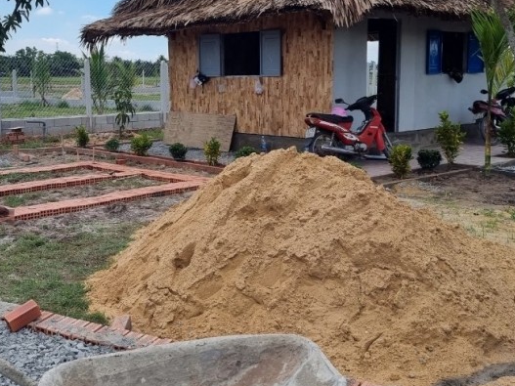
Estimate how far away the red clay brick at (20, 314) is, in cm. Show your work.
Opposite edges: (7, 326), (40, 306)
True size ~ 23.7 cm
Apparent size = sqrt((40 - 7)**2 + (326 - 306)**2) = 39 px
Focal length ~ 620 px
Depth = focal length * true size / apparent size = 620 * 23.7 / 39 = 376.8 cm
